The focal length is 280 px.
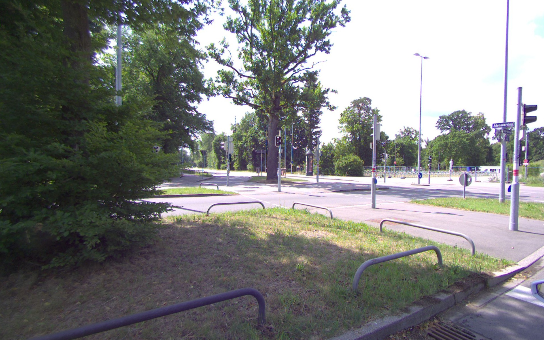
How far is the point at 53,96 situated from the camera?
365 cm

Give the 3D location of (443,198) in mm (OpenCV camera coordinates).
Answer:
(7730, 1142, 12719)

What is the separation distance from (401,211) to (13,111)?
31.5ft

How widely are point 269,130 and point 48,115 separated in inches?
832

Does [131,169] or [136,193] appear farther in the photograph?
[136,193]

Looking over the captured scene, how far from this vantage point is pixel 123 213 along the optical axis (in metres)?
3.95

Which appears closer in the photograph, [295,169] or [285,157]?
[295,169]

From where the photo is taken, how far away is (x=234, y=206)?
1018 cm

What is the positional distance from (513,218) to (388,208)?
3.48 m

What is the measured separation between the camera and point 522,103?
7.15m

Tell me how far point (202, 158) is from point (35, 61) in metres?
30.6

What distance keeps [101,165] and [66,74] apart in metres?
1.21

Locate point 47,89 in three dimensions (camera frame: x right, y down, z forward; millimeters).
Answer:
(-2940, -1035, 3620)

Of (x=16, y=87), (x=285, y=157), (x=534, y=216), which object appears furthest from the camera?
(x=285, y=157)

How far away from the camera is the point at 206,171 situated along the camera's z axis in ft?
133

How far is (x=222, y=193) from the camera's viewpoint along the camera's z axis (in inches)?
538

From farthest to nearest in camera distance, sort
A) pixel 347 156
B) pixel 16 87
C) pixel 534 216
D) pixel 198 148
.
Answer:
pixel 347 156, pixel 198 148, pixel 534 216, pixel 16 87

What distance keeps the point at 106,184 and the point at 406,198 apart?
12.8m

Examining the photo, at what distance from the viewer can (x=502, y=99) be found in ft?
39.5

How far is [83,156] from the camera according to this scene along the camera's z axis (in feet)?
13.3

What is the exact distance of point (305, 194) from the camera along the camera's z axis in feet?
48.8

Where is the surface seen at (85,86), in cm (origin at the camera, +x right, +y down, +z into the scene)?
(-273, -119, 404)

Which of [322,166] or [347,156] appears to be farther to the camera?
[322,166]
